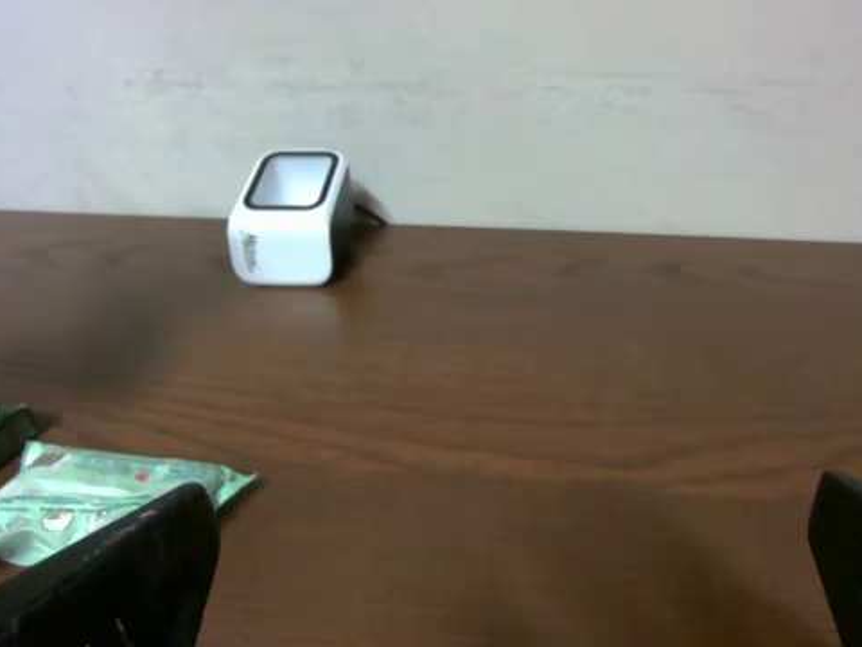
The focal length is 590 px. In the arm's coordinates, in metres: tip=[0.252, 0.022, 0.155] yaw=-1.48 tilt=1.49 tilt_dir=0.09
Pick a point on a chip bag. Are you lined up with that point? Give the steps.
Chip bag: pixel (74, 487)
Spot straight below the gripper: below the picture
Error right in the picture ≈ -0.206 m
Error up in the picture ≈ 0.133 m
Picture right, in the arm's axes = (cos(yaw), sin(yaw)) = (cos(-1.48), sin(-1.48)) = (0.091, -0.996)
Picture up, in the arm's axes = (-sin(yaw), cos(yaw)) = (0.996, 0.091)
Move = error right × picture right + error up × picture up = -0.206 × (0.091, -0.996) + 0.133 × (0.996, 0.091) = (0.114, 0.217) m
New position = tip + move = (0.252, 0.022) + (0.114, 0.217) = (0.366, 0.239) m
Distance to move = √(0.114² + 0.217²) = 0.245 m
Lined up (within 0.02 m)? 0.245 ≥ 0.02, so no
